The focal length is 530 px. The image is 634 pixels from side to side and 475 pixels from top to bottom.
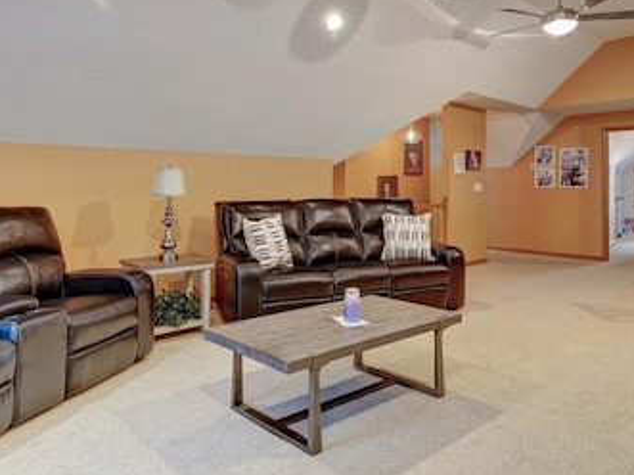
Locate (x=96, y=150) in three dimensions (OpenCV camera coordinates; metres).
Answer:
(-1.80, -0.73, 4.32)

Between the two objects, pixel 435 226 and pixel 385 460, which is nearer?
pixel 385 460

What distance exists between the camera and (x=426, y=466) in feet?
7.46

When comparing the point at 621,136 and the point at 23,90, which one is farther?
the point at 621,136

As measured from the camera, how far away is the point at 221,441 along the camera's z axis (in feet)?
8.29

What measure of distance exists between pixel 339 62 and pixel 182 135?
1562 mm

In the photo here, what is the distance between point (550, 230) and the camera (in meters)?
8.20

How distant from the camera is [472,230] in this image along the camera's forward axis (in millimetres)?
7448

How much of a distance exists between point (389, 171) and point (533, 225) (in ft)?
8.06

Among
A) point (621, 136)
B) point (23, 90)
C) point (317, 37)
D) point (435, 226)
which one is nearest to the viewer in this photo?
point (23, 90)

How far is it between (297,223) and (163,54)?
1.83 m

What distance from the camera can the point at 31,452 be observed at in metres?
2.45

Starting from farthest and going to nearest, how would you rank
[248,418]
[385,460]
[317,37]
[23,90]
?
[317,37] → [23,90] → [248,418] → [385,460]

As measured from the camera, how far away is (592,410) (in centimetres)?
276

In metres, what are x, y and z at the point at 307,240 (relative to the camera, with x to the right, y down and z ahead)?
(-0.08, 0.01, 4.78)

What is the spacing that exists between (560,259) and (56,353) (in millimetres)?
7185

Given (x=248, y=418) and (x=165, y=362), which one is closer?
(x=248, y=418)

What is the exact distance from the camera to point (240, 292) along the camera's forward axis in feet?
13.0

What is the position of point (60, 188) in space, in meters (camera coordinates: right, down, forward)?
(-2.01, -0.40, 4.19)

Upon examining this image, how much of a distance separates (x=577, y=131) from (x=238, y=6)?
243 inches

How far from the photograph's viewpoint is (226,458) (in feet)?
7.80

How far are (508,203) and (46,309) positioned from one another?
7.50 meters

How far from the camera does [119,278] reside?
3415 millimetres
